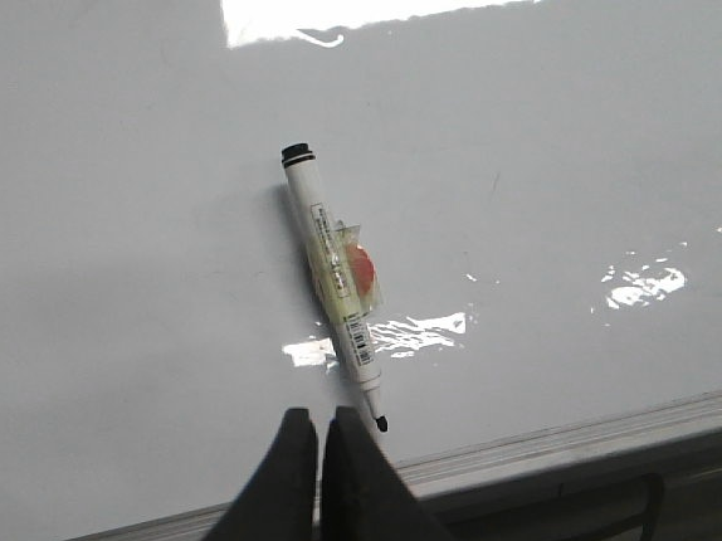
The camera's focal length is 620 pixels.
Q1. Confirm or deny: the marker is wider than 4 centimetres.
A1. No.

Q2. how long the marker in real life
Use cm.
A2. The length of the marker is about 13.3 centimetres.

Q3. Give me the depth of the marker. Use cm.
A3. The image puts the marker at a depth of 28.1 centimetres.

